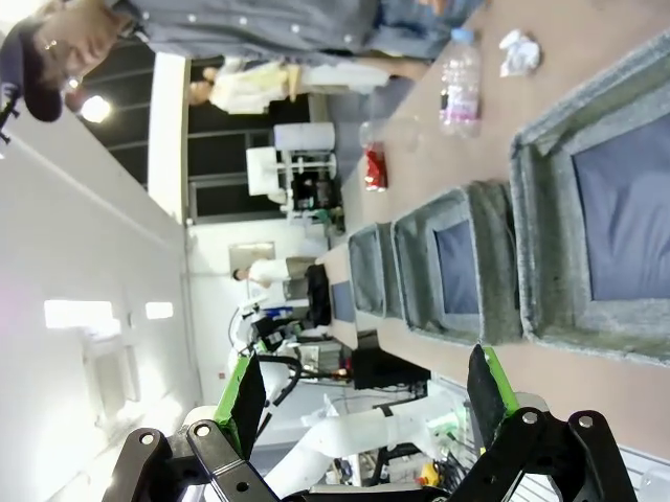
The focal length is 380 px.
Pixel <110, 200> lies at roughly 3.19 m from the camera.
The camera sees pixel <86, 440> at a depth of 2.04 m.
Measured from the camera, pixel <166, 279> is 4.74 m away.
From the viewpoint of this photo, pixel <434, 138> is 0.69 m away.
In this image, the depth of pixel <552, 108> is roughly 0.29 m.
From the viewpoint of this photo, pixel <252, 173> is 5.12 m away.
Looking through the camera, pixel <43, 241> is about 2.00 m away.
